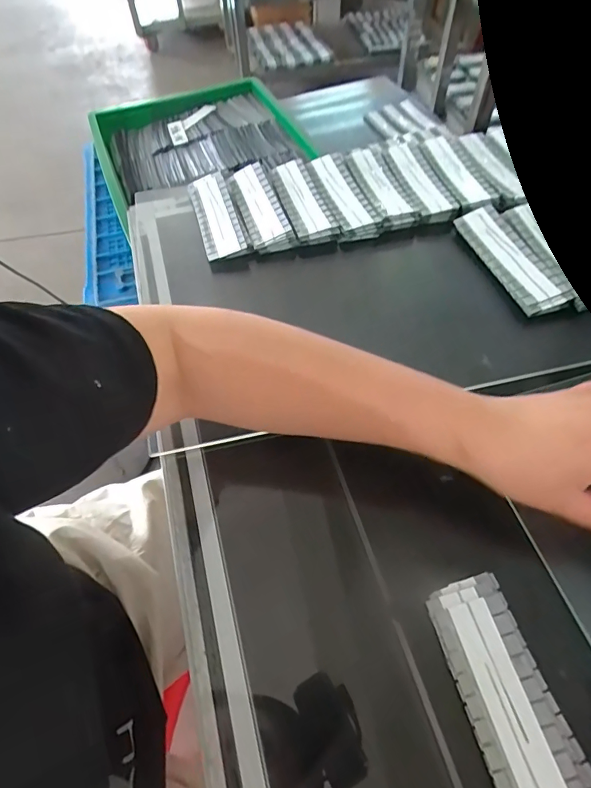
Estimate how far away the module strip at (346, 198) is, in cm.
47.5
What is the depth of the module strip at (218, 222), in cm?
46.4
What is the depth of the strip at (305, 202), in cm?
47.0
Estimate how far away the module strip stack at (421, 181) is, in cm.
48.8
